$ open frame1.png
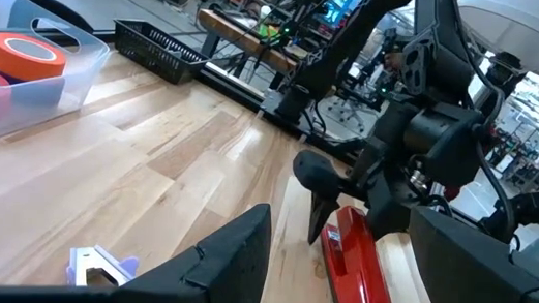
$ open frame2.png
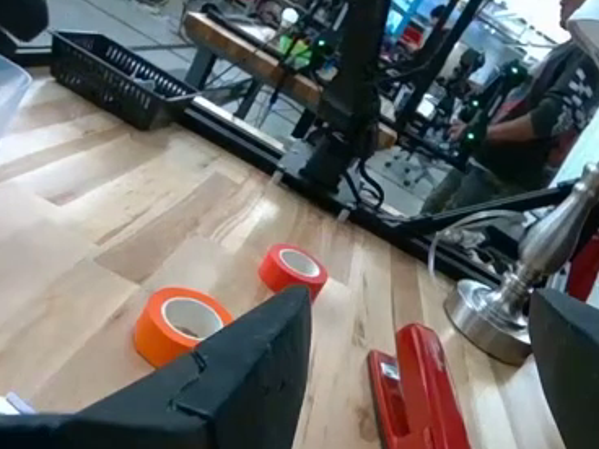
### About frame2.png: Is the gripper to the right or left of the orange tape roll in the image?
Right.

